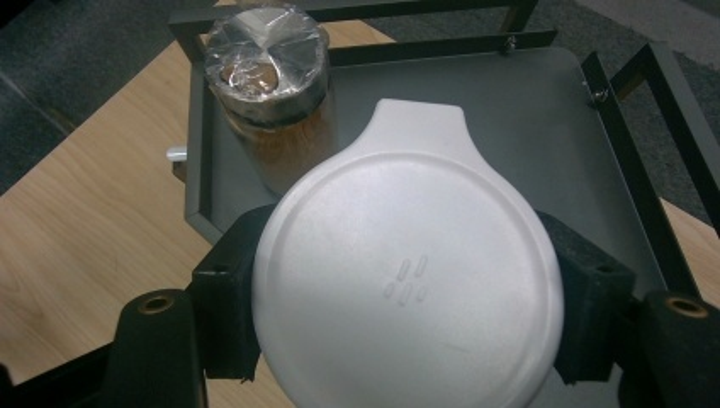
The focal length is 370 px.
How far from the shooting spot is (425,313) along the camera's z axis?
7.3 centimetres

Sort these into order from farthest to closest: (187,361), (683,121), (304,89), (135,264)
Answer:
(135,264)
(683,121)
(304,89)
(187,361)

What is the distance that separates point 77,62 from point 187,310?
178.1 centimetres

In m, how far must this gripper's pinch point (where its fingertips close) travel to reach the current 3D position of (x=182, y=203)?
0.43

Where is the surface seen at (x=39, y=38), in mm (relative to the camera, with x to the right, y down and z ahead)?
(-1244, -645, 1430)

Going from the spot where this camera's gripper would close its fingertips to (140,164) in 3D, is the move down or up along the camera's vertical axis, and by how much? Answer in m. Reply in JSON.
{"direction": "up", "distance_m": 0.060}

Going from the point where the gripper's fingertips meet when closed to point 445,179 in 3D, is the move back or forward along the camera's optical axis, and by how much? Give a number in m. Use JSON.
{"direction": "back", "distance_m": 0.030}

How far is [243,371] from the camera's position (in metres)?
0.07

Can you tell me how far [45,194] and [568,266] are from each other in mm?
602

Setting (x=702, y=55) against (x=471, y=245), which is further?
(x=702, y=55)

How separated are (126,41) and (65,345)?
4.604 feet

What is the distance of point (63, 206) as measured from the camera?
0.47 m

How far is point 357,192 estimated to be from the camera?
0.08m

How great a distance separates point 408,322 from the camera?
7.2 cm

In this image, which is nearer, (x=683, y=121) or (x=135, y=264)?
(x=683, y=121)

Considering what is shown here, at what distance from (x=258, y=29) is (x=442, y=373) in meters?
0.16

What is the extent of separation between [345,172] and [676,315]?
6.7 cm

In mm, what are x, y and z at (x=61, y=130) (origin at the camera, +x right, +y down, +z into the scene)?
(-1061, -264, 1307)

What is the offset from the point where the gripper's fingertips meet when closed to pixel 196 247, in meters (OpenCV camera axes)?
(-0.208, 0.046, 0.336)

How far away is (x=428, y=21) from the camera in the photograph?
4.477 feet

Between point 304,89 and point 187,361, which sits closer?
point 187,361

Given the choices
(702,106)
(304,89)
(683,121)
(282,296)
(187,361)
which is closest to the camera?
(187,361)

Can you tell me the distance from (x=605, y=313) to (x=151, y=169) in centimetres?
52.8

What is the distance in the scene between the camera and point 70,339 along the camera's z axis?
0.41 meters

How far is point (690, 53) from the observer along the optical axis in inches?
52.81

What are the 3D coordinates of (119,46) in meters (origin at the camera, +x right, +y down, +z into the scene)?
(-0.926, -0.607, 1.415)

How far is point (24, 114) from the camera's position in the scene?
1323 mm
